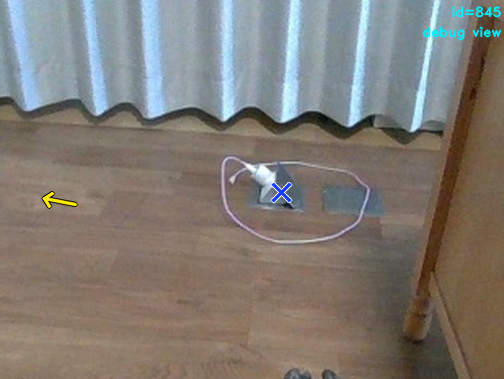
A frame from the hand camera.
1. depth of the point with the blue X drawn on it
1.36 metres
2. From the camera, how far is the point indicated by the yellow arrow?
1.30 metres
